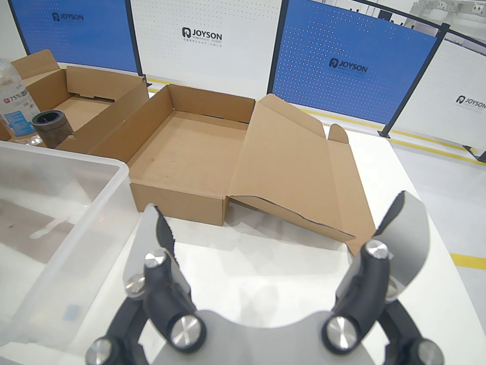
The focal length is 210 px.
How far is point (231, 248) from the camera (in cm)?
29.6
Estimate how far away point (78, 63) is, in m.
2.248
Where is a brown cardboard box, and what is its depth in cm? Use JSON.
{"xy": [189, 147], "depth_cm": 42.9}
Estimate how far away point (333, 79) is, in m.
2.111
